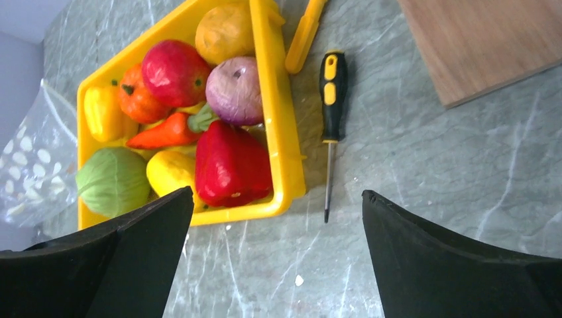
### How far must the end effector move forward until its tips are level with the yellow-and-black screwdriver at 331,99? [millimetres] Number only.
123

### how far left or right do the fingers have to go to be in line with the yellow-and-black screwdriver at 331,99
[millimetres] Number only. Use signs: + is left.
-45

